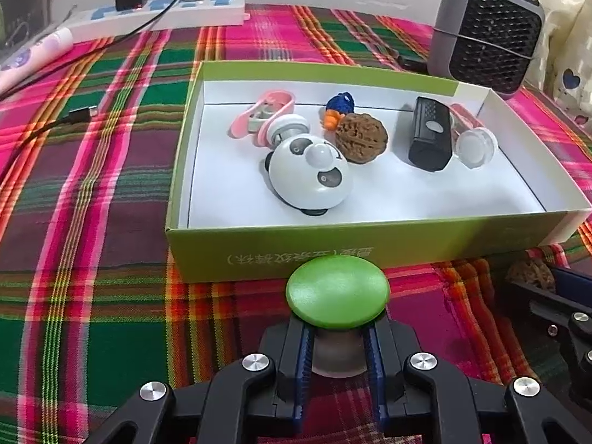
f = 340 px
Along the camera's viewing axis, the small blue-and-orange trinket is 9 inches out.
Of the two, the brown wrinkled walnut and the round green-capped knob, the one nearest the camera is the round green-capped knob.
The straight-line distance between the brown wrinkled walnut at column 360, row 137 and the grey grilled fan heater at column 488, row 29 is 8 inches.
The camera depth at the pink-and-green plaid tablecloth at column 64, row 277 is 5 inches.
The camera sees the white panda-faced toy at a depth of 7 inches.
